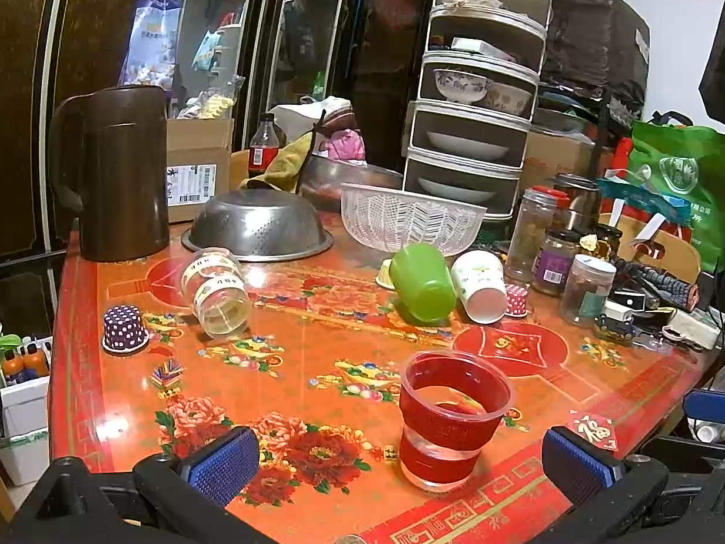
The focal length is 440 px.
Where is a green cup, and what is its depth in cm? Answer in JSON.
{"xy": [422, 282], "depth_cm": 48.9}
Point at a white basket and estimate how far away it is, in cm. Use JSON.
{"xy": [408, 218], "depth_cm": 62.0}
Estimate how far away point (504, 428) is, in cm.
36.6
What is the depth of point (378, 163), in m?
1.615
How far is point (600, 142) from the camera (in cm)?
109.5
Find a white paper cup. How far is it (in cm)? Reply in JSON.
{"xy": [481, 285], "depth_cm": 51.2}
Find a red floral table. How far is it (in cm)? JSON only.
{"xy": [293, 384], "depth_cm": 37.4}
